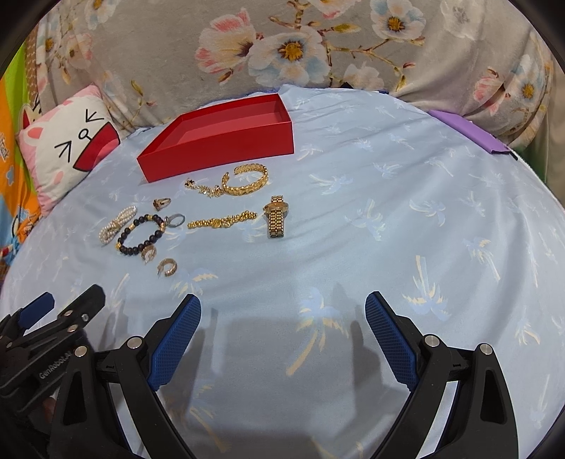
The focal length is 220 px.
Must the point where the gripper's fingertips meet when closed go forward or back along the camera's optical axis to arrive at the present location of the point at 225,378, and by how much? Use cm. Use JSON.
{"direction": "back", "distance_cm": 2.0}

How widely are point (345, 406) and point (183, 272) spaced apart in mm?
156

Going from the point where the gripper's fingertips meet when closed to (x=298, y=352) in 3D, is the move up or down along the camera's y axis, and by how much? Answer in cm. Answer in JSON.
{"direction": "down", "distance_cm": 3.2}

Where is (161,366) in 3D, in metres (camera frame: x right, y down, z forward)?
(-0.047, 0.050, 0.064)

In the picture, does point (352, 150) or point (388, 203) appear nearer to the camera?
point (388, 203)

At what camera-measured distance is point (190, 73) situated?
0.453 m

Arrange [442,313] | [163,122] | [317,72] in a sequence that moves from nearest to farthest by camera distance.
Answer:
1. [442,313]
2. [317,72]
3. [163,122]

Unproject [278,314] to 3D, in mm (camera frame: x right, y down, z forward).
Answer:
(-4, 51, 137)

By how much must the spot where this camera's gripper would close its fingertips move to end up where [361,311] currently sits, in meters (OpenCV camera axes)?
(0.050, 0.012, 0.003)

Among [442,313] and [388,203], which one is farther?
[388,203]

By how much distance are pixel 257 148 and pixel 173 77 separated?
1.560 ft

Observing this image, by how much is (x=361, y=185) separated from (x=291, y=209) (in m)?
0.086

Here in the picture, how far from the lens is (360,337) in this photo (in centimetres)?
12.0

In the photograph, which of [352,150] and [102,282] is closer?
[102,282]

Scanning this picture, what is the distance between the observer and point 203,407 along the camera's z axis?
0.310 ft

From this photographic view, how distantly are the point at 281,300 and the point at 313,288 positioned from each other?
0.024m

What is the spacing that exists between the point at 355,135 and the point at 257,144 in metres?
0.176

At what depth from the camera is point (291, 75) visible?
1.617 ft

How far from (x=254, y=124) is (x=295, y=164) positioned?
0.682ft

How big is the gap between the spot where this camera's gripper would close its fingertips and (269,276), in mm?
33

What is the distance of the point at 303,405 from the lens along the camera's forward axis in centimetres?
9.5

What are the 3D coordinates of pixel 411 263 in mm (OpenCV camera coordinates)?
(100, 20, 151)

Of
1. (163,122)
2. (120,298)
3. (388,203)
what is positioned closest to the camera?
(120,298)

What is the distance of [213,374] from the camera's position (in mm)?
111

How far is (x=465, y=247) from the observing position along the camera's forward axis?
152 millimetres

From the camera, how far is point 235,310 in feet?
0.464

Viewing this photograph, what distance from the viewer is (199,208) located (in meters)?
0.229
